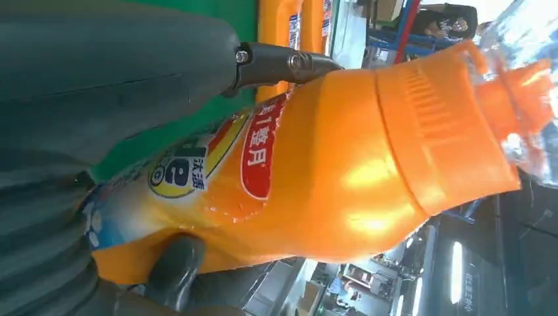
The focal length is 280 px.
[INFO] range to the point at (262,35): 0.44 metres
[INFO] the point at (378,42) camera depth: 2.10 metres
